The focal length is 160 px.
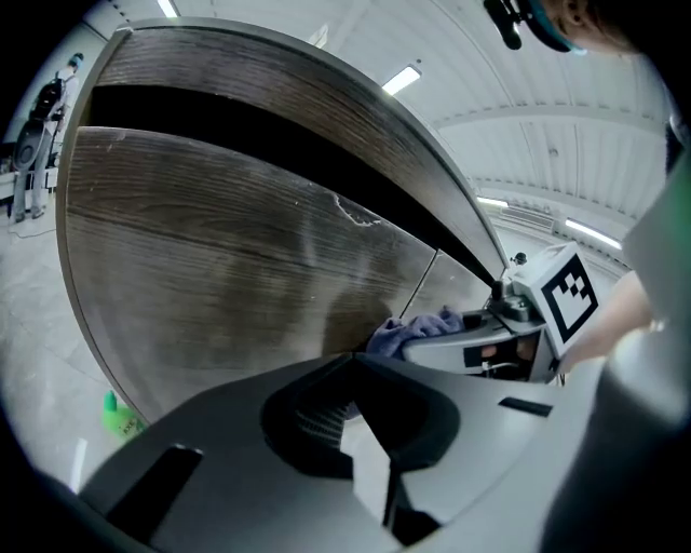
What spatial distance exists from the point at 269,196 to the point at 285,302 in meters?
0.085

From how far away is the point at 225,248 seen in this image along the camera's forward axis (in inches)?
3.73

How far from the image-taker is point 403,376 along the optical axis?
71mm

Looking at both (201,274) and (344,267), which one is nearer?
(201,274)

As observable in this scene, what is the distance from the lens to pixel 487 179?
8.468 ft

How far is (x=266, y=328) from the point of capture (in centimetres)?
13.7

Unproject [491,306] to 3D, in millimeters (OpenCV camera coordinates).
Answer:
(163, 34, 150)

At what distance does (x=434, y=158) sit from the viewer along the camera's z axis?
0.127 m

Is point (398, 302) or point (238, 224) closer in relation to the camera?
point (238, 224)

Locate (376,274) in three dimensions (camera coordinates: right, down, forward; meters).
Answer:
(0.028, -0.001, 0.164)

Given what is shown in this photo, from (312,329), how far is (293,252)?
85 millimetres

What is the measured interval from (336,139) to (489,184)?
14.183 ft

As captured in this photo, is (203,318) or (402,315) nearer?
(203,318)

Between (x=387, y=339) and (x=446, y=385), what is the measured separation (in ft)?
0.354

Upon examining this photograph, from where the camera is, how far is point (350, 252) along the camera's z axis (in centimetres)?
13.9

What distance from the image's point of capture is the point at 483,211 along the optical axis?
0.195m

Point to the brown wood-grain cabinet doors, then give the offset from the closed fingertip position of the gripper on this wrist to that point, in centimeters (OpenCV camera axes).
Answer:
[217,260], offset (-9.9, -6.4, -1.5)

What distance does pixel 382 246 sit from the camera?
0.151 m
